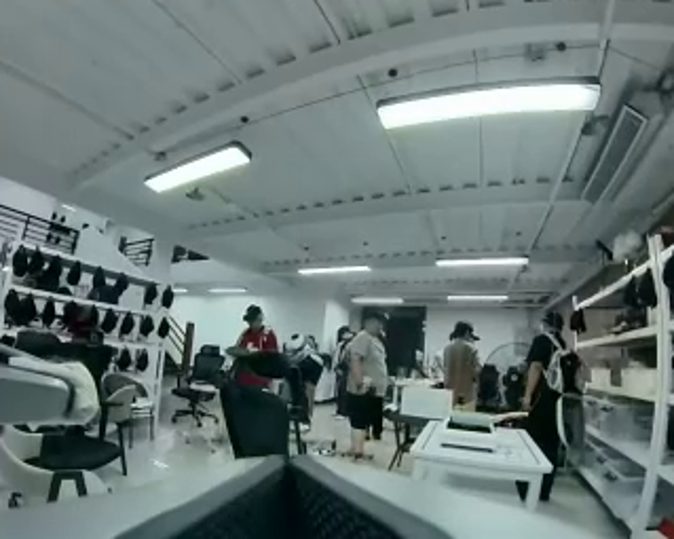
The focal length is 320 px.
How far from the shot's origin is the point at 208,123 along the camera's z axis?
2.12 meters

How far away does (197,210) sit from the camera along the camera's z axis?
4.05 metres

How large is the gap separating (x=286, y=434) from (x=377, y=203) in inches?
114.17

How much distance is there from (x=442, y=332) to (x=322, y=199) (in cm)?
288.5

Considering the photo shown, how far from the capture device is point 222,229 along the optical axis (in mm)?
4295

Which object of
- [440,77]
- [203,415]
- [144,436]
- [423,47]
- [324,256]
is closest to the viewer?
[423,47]

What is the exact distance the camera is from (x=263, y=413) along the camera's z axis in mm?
1142

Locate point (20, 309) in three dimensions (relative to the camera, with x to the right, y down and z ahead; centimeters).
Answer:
(-285.9, 29.7, 205.0)

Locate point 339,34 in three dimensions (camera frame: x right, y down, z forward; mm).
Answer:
(46, -1344, 1647)

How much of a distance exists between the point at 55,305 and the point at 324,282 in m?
3.38

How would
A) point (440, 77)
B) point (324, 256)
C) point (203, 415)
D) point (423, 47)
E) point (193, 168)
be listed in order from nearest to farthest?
point (423, 47)
point (440, 77)
point (193, 168)
point (203, 415)
point (324, 256)

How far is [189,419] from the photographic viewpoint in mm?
3827

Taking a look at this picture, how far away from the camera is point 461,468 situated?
1.18 metres

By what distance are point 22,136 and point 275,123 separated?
2562mm

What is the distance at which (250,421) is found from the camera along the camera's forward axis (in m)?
1.19

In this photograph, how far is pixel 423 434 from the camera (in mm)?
1552

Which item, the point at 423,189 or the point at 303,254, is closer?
the point at 423,189

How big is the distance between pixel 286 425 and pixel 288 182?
2.74 metres

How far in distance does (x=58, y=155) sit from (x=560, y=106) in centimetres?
424.8

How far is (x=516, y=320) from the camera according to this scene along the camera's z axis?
4659 millimetres

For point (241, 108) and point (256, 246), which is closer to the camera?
point (241, 108)

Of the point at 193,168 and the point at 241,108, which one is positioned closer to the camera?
the point at 241,108

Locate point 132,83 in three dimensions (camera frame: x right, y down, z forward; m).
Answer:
(-1.418, -1.390, 1.870)
